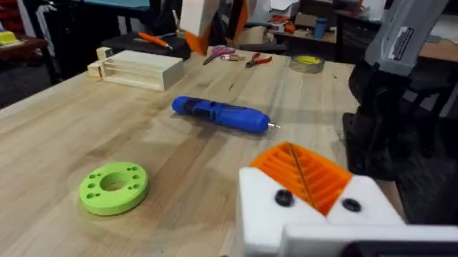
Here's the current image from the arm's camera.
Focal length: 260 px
What would a ruler say the wooden block at [147, 71] is, lengthwise? No need to be exact.
about 21 cm
Distance from the wooden block at [147, 71] to the screwdriver at [237, 117]? No need to be exact.
about 30 cm
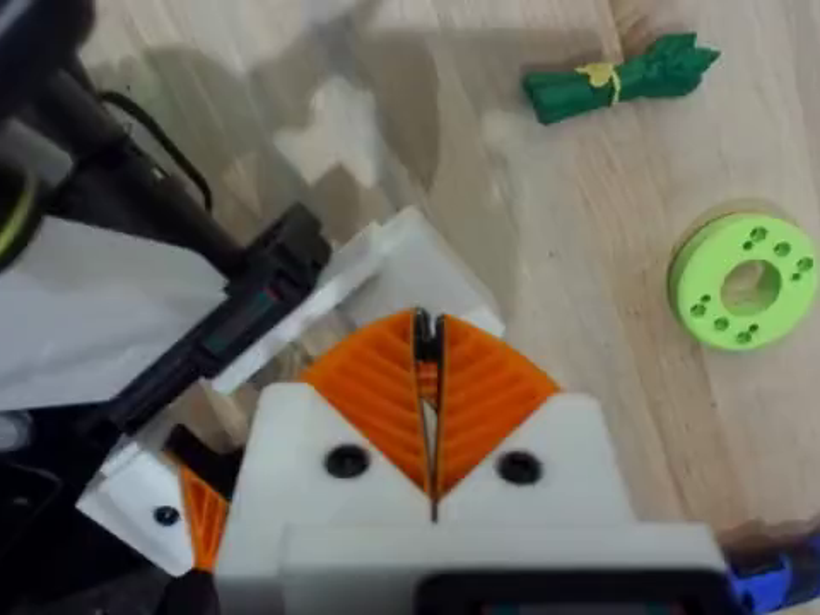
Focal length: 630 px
Distance from the slim dark green toy vegetable at [661, 74] to the lime-green disc at [745, 265]? No need to be exact.
about 14 cm
